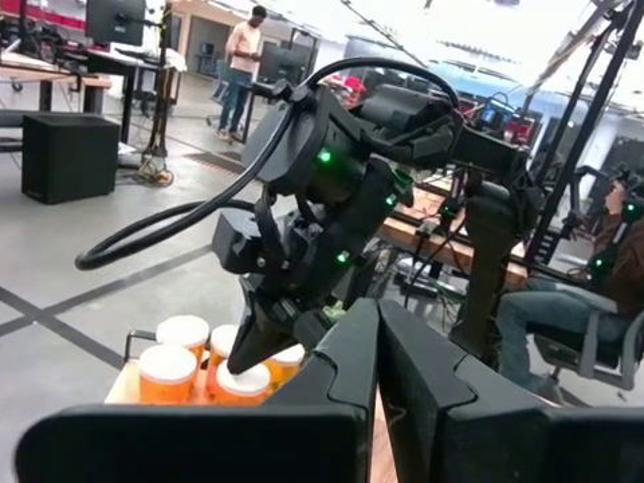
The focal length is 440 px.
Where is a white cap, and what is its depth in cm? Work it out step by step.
Location: (247, 384)
Endpoints: (216, 377), (268, 381)
Apparent size = sqrt((268 - 216)**2 + (381 - 377)**2) = 52 px
Actual size ~ 4.7 cm
Depth = focal length * actual size / apparent size = 440 * 4.7 / 52 = 39.8 cm
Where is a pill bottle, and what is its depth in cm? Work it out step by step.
Location: (167, 361)
Endpoints: (140, 374), (195, 374)
Apparent size = 195 - 140 = 55 px
Actual size ~ 4.3 cm
Depth = focal length * actual size / apparent size = 440 * 4.3 / 55 = 34.4 cm
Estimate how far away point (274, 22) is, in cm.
516.9
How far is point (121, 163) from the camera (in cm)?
394.6
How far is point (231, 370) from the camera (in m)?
0.365
